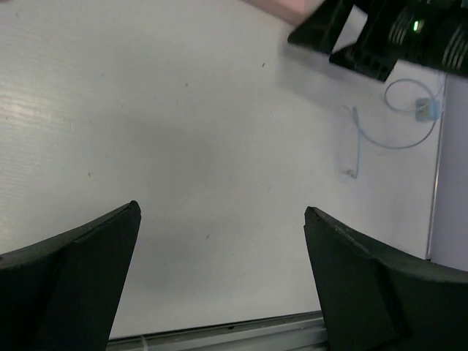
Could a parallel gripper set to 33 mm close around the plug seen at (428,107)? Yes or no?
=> no
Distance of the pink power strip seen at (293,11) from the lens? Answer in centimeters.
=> It's roughly 37 cm from the lens.
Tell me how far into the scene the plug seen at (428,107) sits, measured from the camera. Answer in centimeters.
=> Maybe 57 cm.
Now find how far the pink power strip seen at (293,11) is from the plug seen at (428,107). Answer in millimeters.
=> My estimate is 374 mm.
